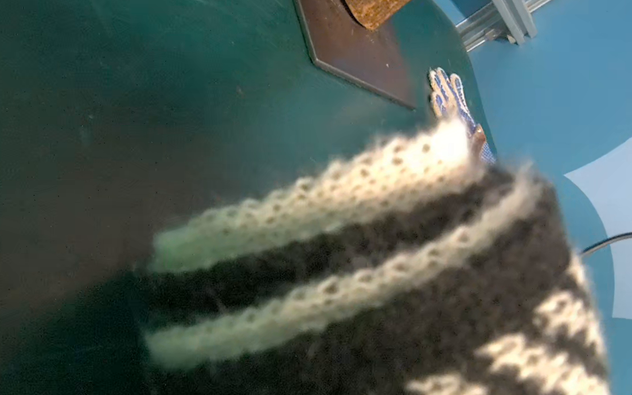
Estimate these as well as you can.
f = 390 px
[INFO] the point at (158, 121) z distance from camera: 141 millimetres
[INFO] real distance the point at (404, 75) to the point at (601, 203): 392 millimetres
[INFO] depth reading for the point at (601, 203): 501 millimetres
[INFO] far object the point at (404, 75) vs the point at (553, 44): The point at (553, 44)
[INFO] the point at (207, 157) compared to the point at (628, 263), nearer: The point at (207, 157)
